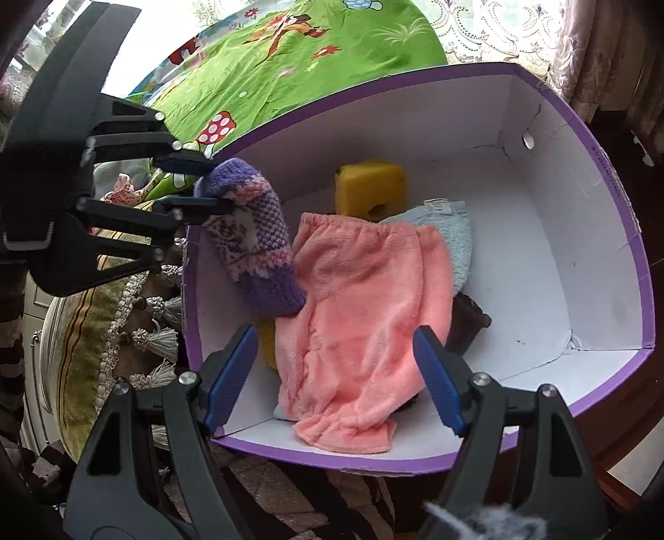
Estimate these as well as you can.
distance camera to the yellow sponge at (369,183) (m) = 0.204
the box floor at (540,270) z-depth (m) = 0.183
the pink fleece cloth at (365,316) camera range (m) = 0.175
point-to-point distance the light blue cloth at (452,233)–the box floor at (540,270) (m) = 0.101
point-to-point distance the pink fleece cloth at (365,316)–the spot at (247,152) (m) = 0.174
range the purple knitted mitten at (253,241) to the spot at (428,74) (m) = 0.189
